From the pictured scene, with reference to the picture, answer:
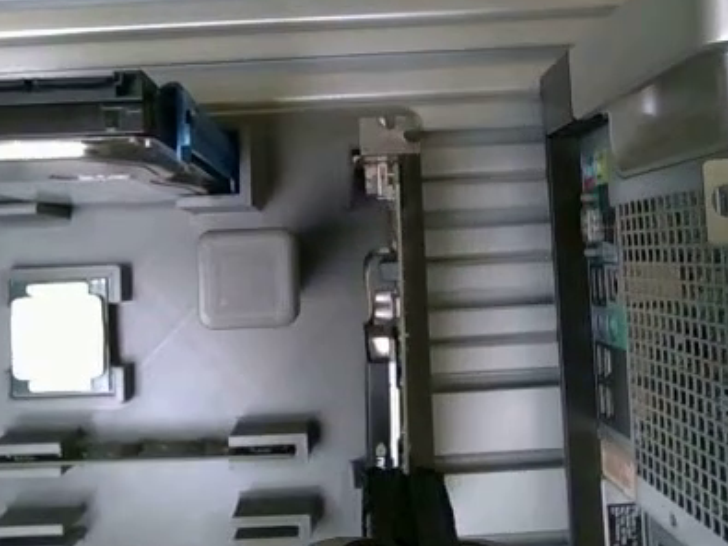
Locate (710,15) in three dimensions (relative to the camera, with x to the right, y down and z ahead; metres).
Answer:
(0.094, -0.070, 0.193)

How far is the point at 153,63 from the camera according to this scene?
35.5 centimetres

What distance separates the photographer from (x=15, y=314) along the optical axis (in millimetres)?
333

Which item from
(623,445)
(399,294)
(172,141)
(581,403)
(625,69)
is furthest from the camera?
(581,403)

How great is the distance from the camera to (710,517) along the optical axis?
0.813ft

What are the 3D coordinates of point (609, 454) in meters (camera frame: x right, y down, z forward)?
(0.110, 0.081, 0.335)

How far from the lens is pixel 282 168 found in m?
0.351

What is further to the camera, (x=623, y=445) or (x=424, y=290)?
(x=424, y=290)

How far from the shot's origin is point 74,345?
33.4cm

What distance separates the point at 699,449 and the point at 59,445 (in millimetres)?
261

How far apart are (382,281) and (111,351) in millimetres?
149

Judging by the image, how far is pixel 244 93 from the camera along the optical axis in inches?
14.01

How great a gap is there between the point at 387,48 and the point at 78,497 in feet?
0.869

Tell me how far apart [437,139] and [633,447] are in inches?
6.50

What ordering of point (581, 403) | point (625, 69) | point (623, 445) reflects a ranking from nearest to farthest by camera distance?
1. point (625, 69)
2. point (623, 445)
3. point (581, 403)

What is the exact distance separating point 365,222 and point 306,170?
0.125 ft

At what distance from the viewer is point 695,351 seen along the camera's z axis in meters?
0.246

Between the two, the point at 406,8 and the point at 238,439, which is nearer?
the point at 238,439

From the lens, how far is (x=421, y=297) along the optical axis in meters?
0.355

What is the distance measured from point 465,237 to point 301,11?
13.9 cm

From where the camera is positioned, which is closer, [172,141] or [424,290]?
[172,141]

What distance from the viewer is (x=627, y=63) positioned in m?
0.247

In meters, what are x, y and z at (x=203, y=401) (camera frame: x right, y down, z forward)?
(-0.077, 0.061, 0.352)
